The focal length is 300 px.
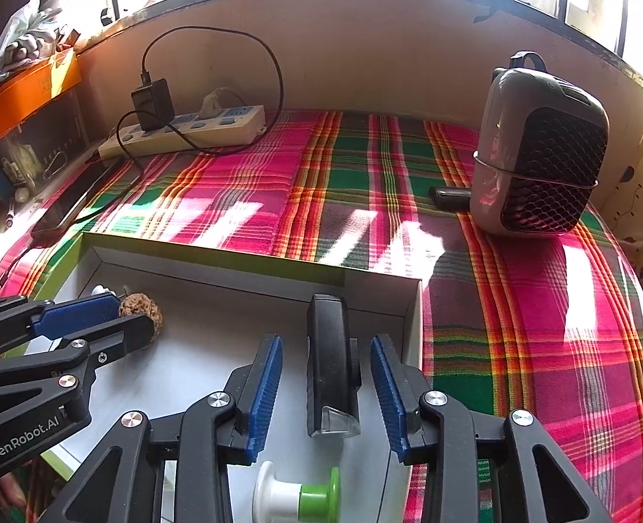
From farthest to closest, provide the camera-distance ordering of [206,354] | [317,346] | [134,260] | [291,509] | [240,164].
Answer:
[240,164] → [134,260] → [206,354] → [317,346] → [291,509]

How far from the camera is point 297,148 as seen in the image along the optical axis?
1.015 ft

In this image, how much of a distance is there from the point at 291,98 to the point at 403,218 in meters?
0.284

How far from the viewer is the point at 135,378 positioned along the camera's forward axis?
0.137 m

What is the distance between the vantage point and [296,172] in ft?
0.898

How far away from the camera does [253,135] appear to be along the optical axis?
326 millimetres

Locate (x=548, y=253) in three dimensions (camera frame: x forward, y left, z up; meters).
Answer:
(0.198, -0.193, 0.008)

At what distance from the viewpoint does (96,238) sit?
17.5 centimetres

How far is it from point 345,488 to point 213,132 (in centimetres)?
35.4

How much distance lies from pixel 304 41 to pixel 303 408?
16.39 inches

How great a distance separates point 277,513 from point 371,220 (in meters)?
0.197

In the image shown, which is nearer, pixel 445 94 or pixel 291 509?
pixel 291 509

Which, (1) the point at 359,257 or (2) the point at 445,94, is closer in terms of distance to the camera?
(1) the point at 359,257

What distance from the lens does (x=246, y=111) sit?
33.7 cm

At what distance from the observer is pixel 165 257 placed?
17.0 centimetres

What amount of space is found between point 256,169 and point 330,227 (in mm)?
112

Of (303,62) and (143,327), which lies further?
(303,62)

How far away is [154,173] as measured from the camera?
0.297 meters

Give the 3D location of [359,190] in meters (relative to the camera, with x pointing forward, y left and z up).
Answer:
(0.250, -0.033, 0.062)

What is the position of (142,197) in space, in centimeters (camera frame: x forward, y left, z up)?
(26.1, 18.5, 6.8)

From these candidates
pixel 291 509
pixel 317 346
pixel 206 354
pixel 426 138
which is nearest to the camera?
pixel 291 509

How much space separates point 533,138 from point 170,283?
0.846 ft

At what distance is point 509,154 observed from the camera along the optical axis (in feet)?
0.508
